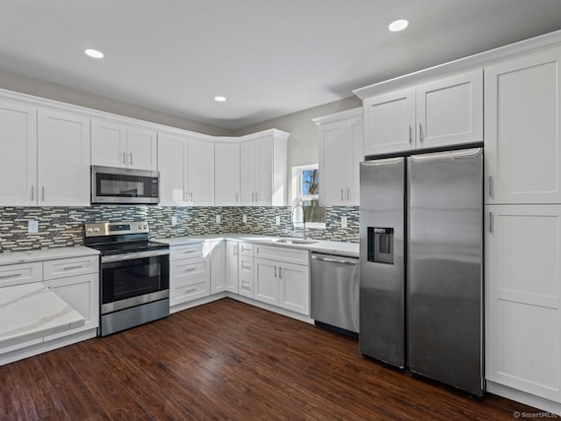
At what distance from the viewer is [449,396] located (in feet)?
7.15

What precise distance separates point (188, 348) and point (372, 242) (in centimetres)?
203

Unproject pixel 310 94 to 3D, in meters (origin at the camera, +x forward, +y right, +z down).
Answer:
(3.63, 0.36, -1.42)

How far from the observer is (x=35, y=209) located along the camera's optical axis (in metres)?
3.19

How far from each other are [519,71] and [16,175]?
4274 mm

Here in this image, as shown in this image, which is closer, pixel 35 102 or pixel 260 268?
pixel 35 102

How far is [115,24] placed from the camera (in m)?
2.24

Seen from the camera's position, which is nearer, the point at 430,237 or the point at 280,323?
the point at 430,237

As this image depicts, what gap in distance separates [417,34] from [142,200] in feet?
10.9

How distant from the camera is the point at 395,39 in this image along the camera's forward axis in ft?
8.01

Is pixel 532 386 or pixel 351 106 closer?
pixel 532 386

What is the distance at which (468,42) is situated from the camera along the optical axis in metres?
2.49

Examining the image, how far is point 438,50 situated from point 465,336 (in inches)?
93.1

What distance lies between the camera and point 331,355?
109 inches

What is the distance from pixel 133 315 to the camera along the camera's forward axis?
3.35 meters

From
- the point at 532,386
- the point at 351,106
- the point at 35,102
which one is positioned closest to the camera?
the point at 532,386

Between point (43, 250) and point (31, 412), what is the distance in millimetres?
1651

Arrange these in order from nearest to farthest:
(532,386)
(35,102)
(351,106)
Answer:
(532,386) → (35,102) → (351,106)

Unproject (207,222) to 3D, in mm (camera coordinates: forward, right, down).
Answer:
(4963, -1214, 198)

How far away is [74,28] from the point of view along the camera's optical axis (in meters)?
2.29

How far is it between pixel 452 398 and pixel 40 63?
4540 mm

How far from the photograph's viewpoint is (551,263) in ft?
6.38

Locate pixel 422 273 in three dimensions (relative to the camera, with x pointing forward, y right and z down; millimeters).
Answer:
(2361, 1125, 500)
